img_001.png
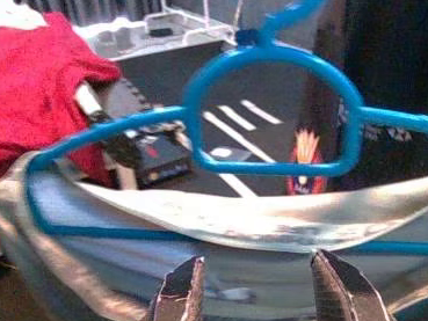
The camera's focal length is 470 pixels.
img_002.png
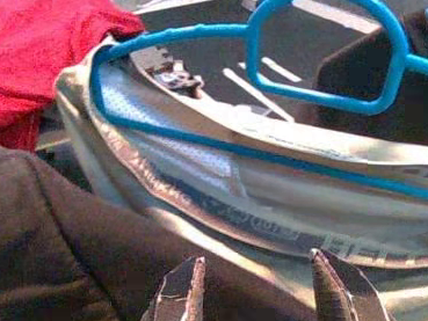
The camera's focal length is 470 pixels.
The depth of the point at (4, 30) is 42.3 inches.
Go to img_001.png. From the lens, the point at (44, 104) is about 40.6 inches away.
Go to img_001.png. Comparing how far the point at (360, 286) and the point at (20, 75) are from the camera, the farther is the point at (20, 75).
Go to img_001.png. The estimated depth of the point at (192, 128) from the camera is 7.8 inches.
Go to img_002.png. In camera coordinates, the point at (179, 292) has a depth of 3.5 inches.
